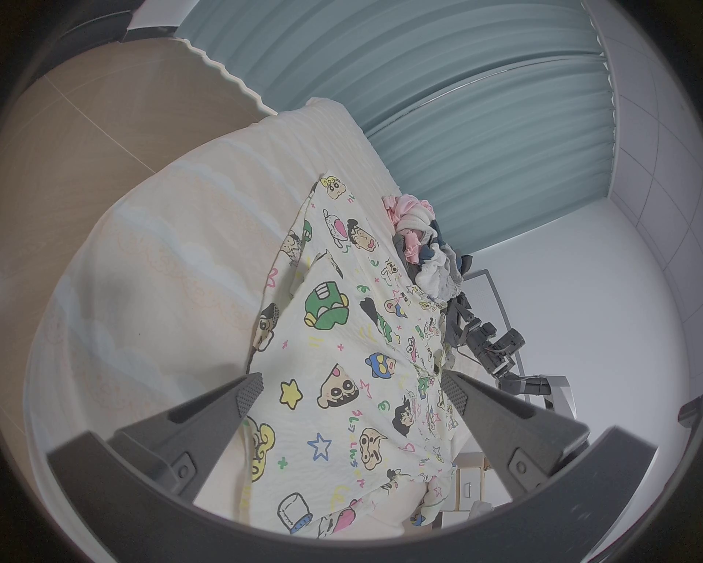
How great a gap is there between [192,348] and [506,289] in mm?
2223

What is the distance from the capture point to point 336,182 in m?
0.30

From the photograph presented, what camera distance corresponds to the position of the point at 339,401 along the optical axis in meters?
0.16

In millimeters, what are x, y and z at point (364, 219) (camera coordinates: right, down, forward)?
(24, -107, 318)

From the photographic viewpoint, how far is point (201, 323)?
3.76 inches

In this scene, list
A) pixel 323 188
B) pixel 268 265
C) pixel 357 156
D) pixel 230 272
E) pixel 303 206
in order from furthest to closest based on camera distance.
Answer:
pixel 357 156, pixel 323 188, pixel 303 206, pixel 268 265, pixel 230 272

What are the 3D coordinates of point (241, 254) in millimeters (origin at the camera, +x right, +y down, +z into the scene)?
(-87, -22, 137)

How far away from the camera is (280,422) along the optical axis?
4.11 inches

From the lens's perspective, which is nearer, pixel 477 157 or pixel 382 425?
pixel 382 425

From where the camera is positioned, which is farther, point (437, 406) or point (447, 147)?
point (447, 147)

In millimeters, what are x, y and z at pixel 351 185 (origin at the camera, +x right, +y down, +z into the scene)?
(3, -222, 412)

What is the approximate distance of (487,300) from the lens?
1.63 meters

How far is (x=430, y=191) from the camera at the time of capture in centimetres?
145.3

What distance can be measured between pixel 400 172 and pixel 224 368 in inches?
63.29

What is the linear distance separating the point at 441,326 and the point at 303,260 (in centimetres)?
49.3

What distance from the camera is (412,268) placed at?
54.5cm

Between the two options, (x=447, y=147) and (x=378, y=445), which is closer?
(x=378, y=445)

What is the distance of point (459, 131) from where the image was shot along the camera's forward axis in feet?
3.30

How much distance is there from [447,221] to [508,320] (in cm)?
111.8

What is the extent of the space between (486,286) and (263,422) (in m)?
2.16

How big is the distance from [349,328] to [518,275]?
2.18 metres

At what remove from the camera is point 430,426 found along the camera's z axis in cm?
29.7

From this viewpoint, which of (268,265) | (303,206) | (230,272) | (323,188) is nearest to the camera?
(230,272)
